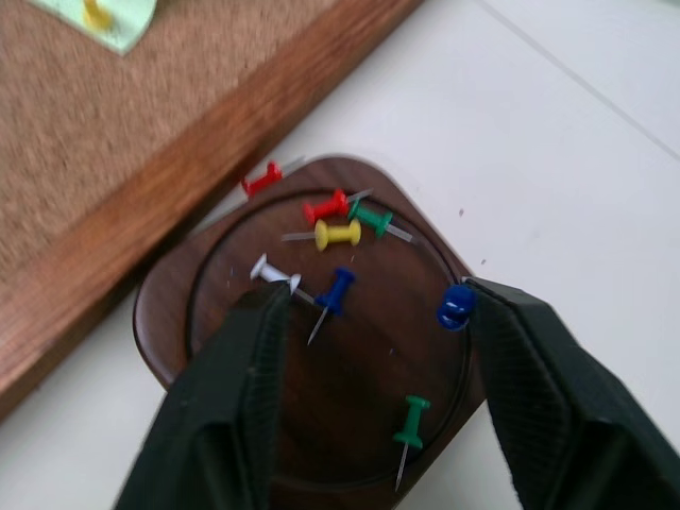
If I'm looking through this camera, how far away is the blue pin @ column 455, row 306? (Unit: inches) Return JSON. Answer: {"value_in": 4.5}
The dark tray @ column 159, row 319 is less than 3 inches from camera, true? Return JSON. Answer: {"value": false}
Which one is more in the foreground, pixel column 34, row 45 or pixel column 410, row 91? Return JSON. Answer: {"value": "pixel column 34, row 45"}
